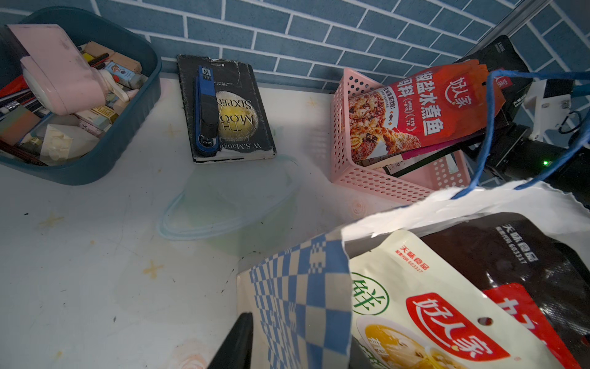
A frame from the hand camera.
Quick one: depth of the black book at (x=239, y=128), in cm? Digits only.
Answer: 38.3
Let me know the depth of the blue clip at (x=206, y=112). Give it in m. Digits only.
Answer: 0.315
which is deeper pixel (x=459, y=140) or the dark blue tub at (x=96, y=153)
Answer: pixel (x=459, y=140)
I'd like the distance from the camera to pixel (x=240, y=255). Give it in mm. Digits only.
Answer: 324
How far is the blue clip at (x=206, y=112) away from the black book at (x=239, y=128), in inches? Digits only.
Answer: 3.0
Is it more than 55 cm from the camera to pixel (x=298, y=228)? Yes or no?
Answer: no
